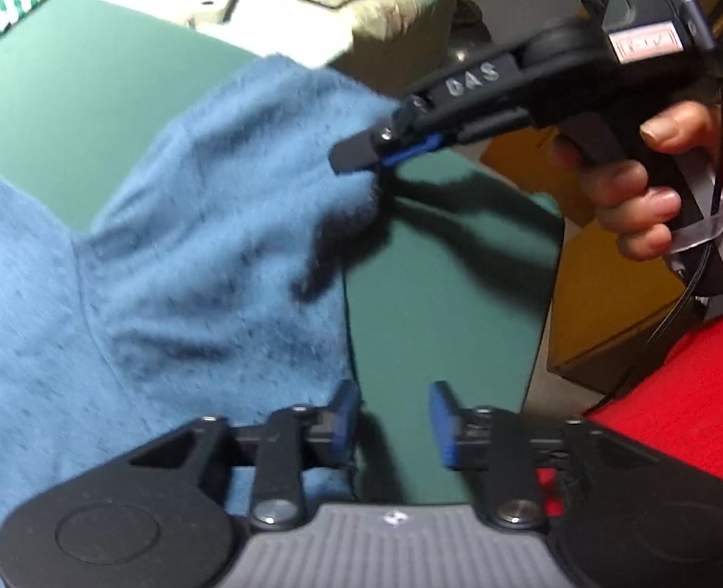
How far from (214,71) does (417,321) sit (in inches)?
9.15

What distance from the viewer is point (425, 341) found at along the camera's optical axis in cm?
20.2

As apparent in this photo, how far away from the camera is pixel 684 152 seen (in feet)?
0.456

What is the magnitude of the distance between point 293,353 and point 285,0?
2.143 feet

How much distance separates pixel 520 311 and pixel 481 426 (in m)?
0.145

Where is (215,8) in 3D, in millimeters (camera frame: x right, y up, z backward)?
(-218, 400, -456)

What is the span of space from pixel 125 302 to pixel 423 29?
879mm

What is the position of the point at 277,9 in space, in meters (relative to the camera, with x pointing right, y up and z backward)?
(-0.146, 0.452, -0.538)

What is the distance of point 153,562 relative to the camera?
4.4 centimetres

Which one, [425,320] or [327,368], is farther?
[425,320]

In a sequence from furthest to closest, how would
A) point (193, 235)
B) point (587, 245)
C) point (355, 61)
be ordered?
1. point (587, 245)
2. point (355, 61)
3. point (193, 235)

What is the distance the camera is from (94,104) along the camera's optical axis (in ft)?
0.725

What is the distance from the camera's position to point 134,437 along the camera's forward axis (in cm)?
14.2

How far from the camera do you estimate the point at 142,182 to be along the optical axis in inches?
7.36

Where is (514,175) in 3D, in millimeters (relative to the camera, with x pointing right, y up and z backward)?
(586, 460, -1477)

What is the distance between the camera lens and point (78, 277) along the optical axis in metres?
0.159

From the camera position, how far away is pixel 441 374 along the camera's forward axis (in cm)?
19.6

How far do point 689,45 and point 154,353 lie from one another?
0.833 ft

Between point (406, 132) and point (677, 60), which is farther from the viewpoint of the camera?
point (406, 132)

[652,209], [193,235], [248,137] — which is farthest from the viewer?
[248,137]

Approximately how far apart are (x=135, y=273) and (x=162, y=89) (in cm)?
15.7

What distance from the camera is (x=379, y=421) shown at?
17.7 centimetres

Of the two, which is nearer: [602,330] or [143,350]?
[143,350]
